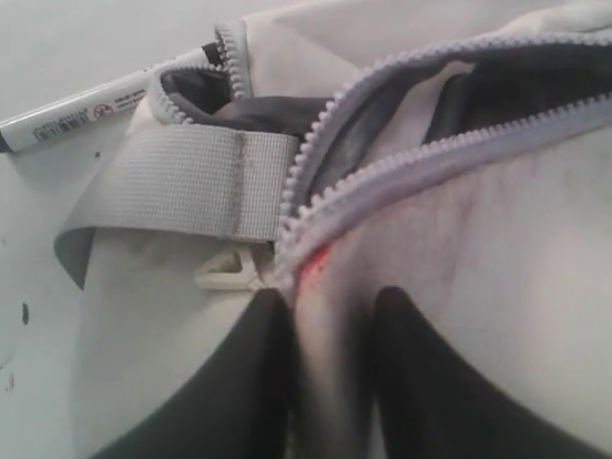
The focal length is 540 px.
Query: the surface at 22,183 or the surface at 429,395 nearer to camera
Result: the surface at 429,395
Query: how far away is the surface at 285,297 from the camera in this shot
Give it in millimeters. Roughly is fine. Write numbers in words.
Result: one hundred twenty-two millimetres
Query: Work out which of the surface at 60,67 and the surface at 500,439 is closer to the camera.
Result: the surface at 500,439
